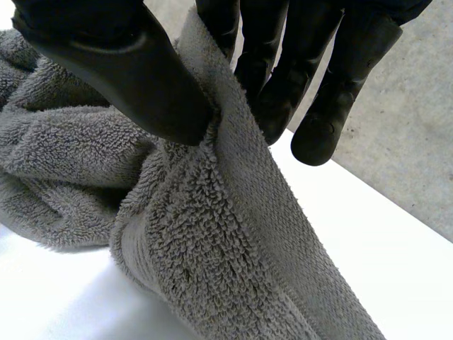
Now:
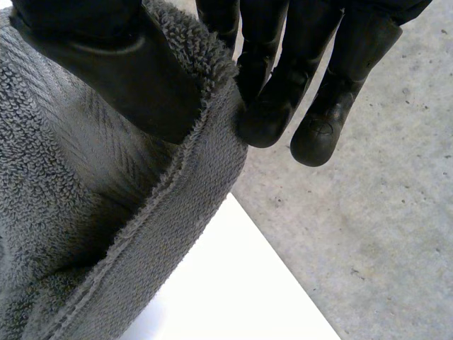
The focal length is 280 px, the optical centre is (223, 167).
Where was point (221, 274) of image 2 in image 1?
[321, 207]
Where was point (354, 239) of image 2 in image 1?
[445, 144]
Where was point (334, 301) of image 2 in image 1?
[438, 211]
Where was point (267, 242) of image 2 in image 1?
[351, 174]
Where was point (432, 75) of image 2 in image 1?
out of view
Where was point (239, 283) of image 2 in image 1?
[340, 212]
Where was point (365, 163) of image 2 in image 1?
[439, 61]
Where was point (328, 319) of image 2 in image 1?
[435, 229]
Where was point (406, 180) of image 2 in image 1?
out of view
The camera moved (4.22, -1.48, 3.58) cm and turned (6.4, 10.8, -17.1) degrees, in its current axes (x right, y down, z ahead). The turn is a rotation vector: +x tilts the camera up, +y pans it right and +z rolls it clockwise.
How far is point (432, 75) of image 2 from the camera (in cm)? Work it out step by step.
Match in image 1: out of view, so can't triangulate
Depth ≈ 51.0 cm
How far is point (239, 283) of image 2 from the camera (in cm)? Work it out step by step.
Match in image 1: (340, 212)
Lens distortion: small
Without the rotation = (340, 212) rotated by (-6.4, -10.8, 17.1) degrees = (263, 265)
Disparity in x = 263 - 239 = 24 px
Pixels from centre = 263 - 223 = 40 px
Depth = (focal length × move right - pixels from centre × move ahead) / disparity = (280 × 4.22 - 40 × 3.58) / 24 = (1181.6 - 143.2) / 24 = 1038.4 / 24 = 43.3 cm
